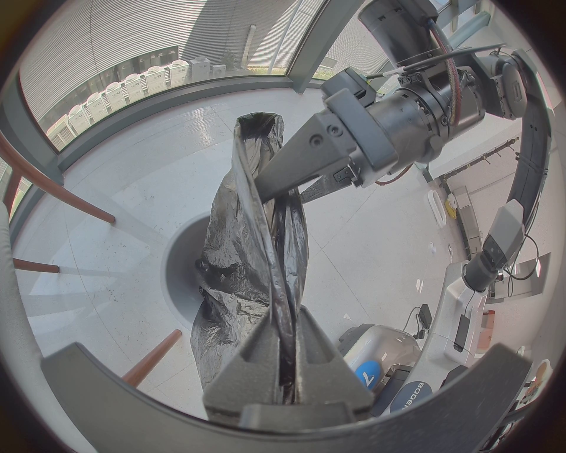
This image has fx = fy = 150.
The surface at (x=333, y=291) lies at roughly 57.9 cm from the camera.
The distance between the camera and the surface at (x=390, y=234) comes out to 82.0 cm.
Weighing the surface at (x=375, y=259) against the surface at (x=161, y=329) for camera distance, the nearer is the surface at (x=161, y=329).
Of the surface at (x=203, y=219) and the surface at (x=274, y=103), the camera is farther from the surface at (x=274, y=103).
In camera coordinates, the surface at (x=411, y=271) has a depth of 84.5 cm.
